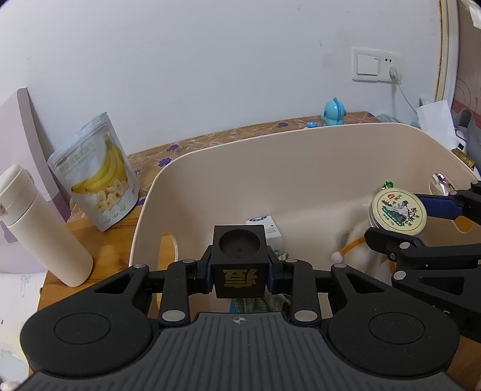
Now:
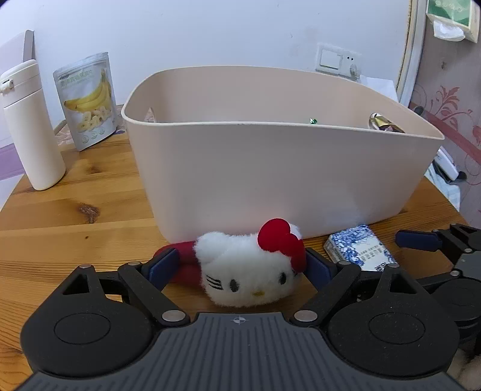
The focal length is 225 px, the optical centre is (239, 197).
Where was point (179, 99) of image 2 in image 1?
[199, 190]
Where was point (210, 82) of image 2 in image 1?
[234, 164]
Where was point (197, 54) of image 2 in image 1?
[215, 84]
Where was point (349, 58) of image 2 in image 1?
[387, 59]
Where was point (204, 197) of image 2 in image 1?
out of view
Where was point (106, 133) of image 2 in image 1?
[128, 208]
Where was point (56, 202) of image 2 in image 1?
hidden
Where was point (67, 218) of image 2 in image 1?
hidden
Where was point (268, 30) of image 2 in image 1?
[293, 42]
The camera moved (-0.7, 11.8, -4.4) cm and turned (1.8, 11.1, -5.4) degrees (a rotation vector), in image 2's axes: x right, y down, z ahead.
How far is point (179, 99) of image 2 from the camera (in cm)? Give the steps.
In image 1: (199, 190)
Lens distortion: too large to triangulate
Depth by eye ≈ 25.8 cm
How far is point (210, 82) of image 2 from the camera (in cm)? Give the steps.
In image 1: (234, 164)
Lens distortion: too large to triangulate
Depth by eye ≈ 25.8 cm
